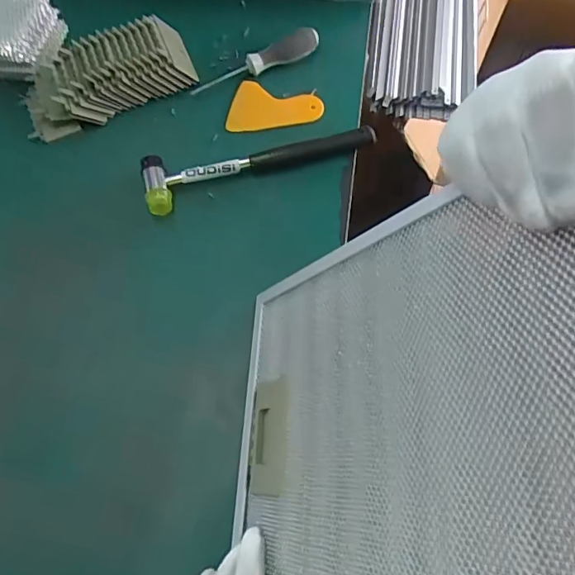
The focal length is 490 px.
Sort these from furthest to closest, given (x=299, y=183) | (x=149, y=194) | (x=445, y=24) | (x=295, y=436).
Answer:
(x=445, y=24), (x=299, y=183), (x=149, y=194), (x=295, y=436)

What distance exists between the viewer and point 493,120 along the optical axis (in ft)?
0.720

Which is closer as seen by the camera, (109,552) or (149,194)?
(109,552)

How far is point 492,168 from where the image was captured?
0.220 m

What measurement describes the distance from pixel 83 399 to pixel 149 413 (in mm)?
62

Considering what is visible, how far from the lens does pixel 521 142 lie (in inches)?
8.26

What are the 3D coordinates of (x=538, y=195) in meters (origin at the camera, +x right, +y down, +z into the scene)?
(0.107, -0.039, 0.210)

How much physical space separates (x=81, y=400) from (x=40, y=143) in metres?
0.290

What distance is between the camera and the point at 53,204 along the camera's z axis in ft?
1.739

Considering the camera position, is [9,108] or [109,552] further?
[9,108]

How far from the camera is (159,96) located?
1.830 feet

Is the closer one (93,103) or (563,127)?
(563,127)

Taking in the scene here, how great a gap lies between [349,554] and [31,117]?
0.532 metres

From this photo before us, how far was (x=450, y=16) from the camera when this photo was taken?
100.7 centimetres

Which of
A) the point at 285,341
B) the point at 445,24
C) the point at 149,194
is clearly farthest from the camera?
the point at 445,24

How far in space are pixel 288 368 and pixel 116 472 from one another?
0.184m

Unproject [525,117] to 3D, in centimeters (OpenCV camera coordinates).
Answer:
(10.0, -7.2, 20.9)

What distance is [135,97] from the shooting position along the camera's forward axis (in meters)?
0.550

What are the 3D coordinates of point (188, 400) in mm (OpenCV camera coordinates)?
(-90, 103, 451)

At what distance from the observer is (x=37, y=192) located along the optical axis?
1.756ft

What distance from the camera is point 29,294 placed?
0.518 meters

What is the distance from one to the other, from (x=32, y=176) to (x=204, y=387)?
0.996 feet

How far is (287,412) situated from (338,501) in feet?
0.270
